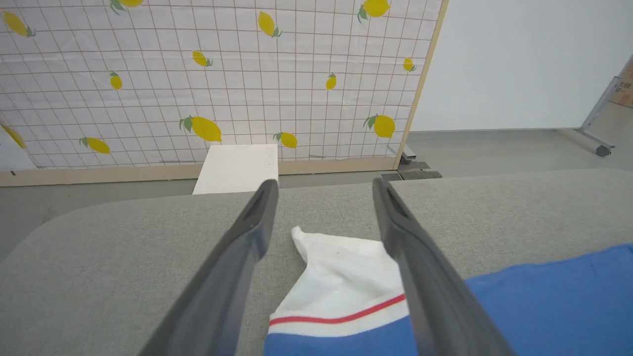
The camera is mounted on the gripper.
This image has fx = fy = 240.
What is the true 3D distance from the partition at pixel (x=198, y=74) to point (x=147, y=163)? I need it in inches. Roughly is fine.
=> 14
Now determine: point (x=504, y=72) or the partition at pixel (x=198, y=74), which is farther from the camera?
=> point (x=504, y=72)
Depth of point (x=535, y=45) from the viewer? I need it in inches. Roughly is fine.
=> 34
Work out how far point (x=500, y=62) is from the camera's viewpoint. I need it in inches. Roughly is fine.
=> 35
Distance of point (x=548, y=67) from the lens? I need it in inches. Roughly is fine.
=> 36
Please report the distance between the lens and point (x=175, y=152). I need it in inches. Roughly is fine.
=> 29
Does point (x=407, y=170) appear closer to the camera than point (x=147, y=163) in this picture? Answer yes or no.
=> no
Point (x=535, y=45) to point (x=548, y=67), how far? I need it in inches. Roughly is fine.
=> 5
